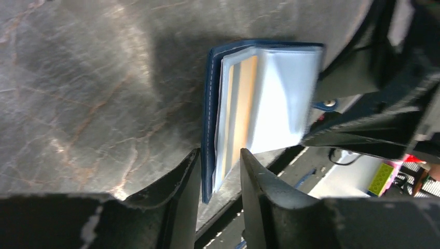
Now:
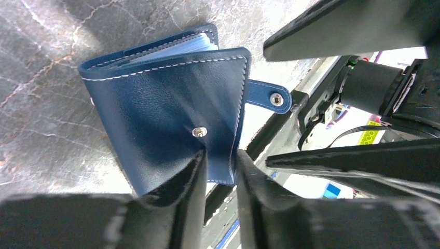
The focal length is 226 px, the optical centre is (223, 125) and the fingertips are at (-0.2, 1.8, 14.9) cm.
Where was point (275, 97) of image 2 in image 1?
[329, 101]
